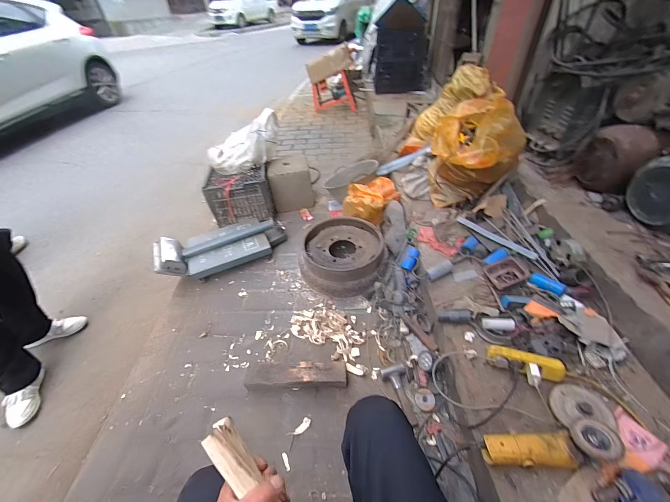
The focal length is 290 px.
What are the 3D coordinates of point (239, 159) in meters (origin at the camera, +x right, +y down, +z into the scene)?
(-0.581, -0.558, 1.759)

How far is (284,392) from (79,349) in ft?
3.977

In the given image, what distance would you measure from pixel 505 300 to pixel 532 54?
130.1cm

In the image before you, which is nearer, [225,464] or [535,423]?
[225,464]

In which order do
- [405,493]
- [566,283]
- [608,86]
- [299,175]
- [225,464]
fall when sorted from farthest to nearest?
[299,175] → [608,86] → [566,283] → [405,493] → [225,464]

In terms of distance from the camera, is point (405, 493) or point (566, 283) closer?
point (405, 493)

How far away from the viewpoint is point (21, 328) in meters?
1.352

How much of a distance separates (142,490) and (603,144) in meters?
2.103

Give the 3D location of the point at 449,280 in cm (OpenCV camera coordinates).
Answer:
(46.2, 12.0, 116.3)

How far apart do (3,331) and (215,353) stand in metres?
0.994

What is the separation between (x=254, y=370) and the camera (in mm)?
1048

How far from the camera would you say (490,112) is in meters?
1.181

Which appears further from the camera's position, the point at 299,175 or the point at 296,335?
the point at 299,175

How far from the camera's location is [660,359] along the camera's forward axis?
80.0 cm

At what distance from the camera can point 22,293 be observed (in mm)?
1361

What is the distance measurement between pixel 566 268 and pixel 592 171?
56.5 centimetres

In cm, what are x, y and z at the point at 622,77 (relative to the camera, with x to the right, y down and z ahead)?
(117.4, -71.1, 117.4)

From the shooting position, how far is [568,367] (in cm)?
85.3

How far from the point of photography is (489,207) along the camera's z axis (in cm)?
133.5

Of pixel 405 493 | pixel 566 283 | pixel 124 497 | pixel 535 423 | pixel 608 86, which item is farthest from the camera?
pixel 608 86

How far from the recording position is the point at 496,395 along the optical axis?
0.849 meters

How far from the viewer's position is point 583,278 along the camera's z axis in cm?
103.8

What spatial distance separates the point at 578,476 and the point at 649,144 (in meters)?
1.208
